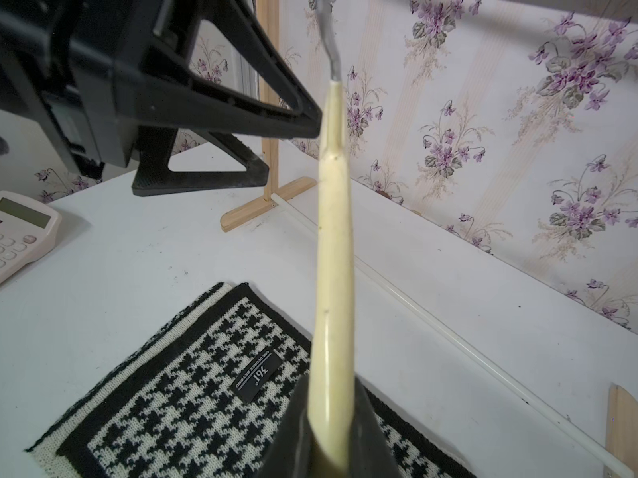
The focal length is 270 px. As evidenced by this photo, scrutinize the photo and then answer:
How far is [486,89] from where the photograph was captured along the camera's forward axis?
0.436m

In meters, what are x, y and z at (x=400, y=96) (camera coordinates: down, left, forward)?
(-0.261, -0.161, 0.523)

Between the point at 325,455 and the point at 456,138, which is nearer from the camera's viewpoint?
the point at 325,455

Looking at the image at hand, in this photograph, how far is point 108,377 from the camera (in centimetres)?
29.0

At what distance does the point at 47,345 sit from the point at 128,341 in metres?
0.087

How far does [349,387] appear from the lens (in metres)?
0.072

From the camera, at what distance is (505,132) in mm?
446

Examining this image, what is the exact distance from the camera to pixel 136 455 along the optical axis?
0.819 ft

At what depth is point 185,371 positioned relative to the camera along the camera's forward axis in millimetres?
301

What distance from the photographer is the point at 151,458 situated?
249 millimetres

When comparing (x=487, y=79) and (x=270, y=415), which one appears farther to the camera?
(x=487, y=79)

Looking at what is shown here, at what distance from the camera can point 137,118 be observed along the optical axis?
0.087 m

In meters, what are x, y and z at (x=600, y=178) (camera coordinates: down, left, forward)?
(-0.085, -0.426, 0.398)

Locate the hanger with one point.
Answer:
[334, 248]

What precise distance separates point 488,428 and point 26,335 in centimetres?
56.0

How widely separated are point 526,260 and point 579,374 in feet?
0.653

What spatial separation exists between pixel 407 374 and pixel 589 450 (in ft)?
0.669

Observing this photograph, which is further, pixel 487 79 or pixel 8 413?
pixel 487 79
